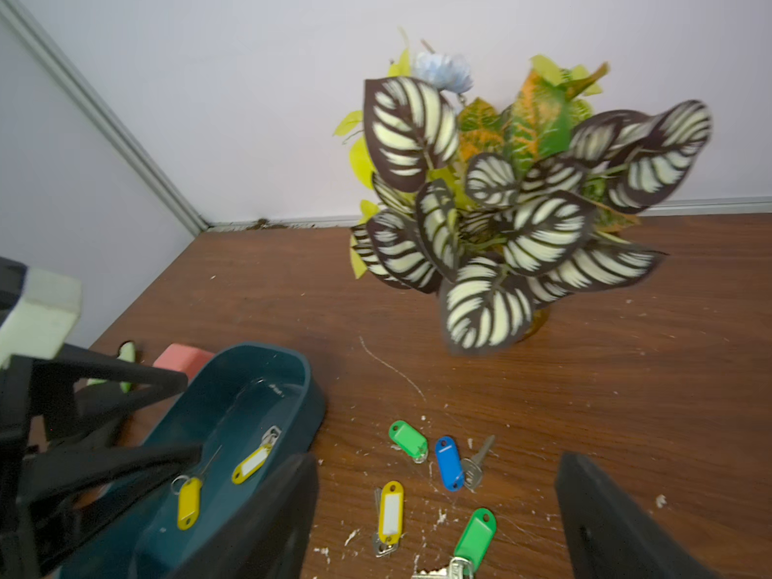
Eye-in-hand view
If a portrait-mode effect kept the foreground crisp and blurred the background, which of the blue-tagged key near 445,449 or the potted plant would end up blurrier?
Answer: the blue-tagged key
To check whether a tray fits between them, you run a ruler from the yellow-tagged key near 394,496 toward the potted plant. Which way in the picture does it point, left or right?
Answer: right
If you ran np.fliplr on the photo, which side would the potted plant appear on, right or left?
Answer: left
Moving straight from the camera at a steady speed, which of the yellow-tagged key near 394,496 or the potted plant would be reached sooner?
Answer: the potted plant
